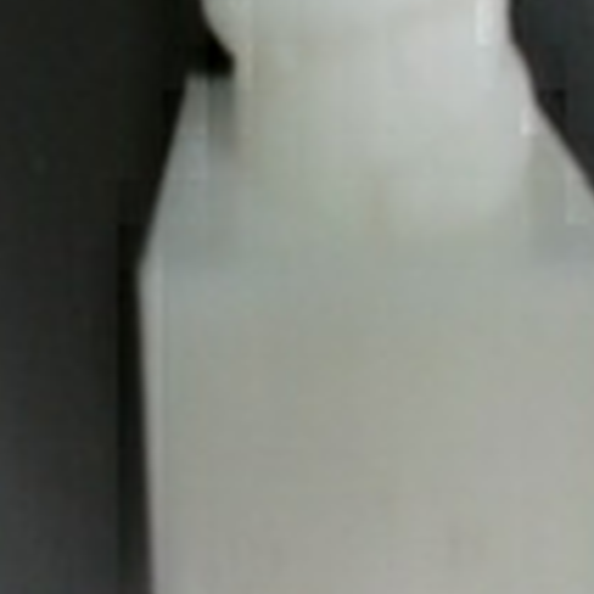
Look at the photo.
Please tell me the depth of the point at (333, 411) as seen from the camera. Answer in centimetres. 5.3 centimetres
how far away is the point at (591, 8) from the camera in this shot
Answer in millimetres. 82 millimetres
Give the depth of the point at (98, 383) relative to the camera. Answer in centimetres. 8.9 centimetres
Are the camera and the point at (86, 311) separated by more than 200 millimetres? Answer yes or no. No
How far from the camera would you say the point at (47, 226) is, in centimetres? 8.5 centimetres
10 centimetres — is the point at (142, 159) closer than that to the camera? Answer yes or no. Yes
